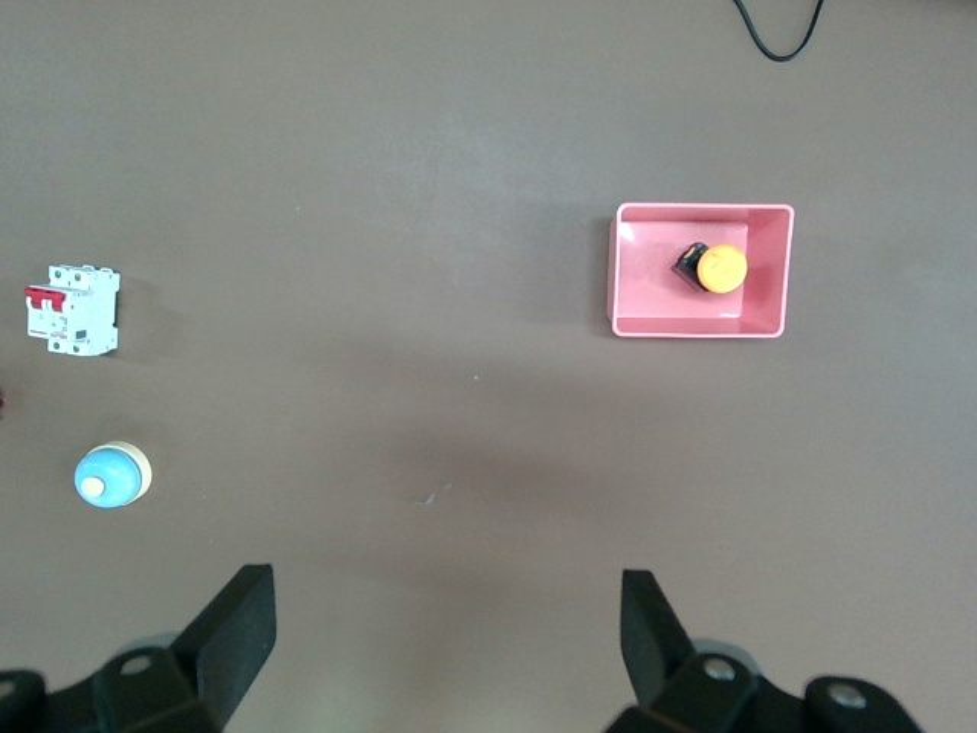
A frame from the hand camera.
> can u tell if the yellow button located at (721, 268) is left or right of gripper
From what I can see, right.
> I need the approach-axis distance from the fingertips to the yellow button located at (721, 268). In inches, please. No need to be exact.
Around 13 inches to go.
> Please give the horizontal and the vertical move that line up the jaws with the pink-red box located at (652, 304). In inches, please. No need to be exact.
Shift 6 inches to the right and 3 inches up.
> What distance along the pointing axis separates the jaws from the pink-red box located at (652, 304), in inches? No need to be exact.
Roughly 16 inches.
> Looking at this wrist-camera photo, should the end effector go up or down to be pointed right at the yellow button located at (721, 268)?
Up, in the image.
